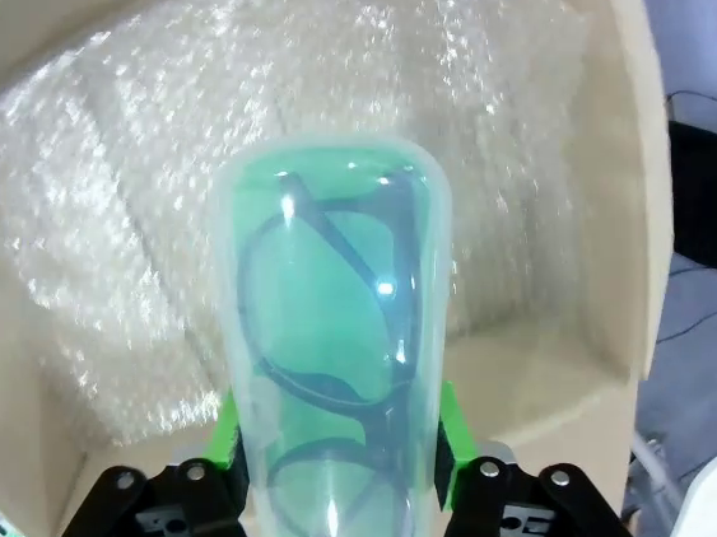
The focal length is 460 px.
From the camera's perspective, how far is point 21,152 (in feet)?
0.685

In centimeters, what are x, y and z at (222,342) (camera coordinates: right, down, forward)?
(-8.2, 4.4, 26.7)

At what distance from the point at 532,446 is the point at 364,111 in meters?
0.293

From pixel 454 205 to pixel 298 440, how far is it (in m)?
0.165

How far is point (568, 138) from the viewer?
0.602ft

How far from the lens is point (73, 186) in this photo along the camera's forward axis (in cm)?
22.2

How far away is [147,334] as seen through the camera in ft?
0.849

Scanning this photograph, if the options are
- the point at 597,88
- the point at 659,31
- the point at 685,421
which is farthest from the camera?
the point at 685,421

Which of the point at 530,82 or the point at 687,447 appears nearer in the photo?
the point at 530,82

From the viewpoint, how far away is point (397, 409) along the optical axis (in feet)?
0.385

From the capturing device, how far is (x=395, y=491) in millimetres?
122

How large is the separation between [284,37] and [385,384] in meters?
0.176

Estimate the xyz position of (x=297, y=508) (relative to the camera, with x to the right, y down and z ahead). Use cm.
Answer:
(-1.8, 7.0, 12.2)

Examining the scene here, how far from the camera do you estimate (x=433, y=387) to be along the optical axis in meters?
0.119

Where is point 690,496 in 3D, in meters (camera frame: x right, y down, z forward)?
(0.474, 0.323, 0.477)

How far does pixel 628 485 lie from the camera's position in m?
1.806

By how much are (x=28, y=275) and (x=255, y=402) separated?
8.50 inches

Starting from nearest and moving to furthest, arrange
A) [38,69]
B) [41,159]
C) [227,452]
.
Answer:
1. [227,452]
2. [38,69]
3. [41,159]

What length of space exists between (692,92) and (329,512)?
1.669 meters

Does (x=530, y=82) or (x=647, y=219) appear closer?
(x=647, y=219)

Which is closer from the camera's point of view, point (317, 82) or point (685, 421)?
point (317, 82)

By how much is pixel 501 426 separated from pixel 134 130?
0.241 meters

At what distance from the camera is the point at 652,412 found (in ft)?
5.241
